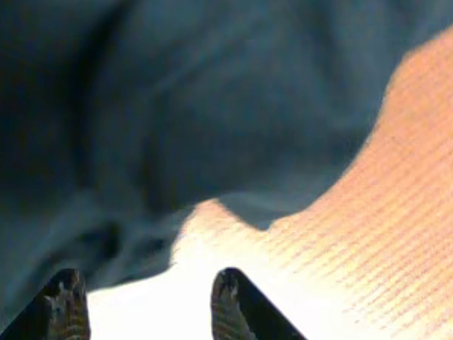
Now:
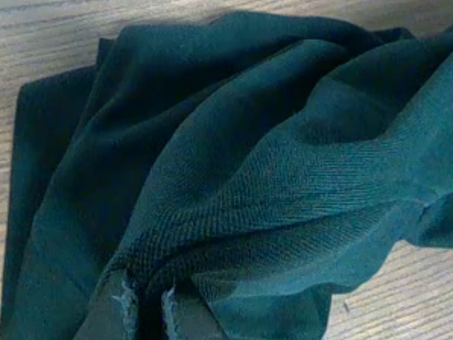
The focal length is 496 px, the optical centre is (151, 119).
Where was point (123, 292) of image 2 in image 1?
on the gripper
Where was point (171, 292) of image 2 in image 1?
on the gripper
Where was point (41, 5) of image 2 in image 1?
out of view
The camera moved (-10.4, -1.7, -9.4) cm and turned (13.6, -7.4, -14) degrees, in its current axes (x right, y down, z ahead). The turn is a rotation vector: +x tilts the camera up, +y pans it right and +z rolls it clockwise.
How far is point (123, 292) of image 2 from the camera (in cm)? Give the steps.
In image 1: it moves with the camera, so can't triangulate
Depth by eye ≈ 8.0 cm
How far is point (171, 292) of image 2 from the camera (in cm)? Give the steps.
In image 1: it moves with the camera, so can't triangulate
Depth by eye ≈ 8.0 cm
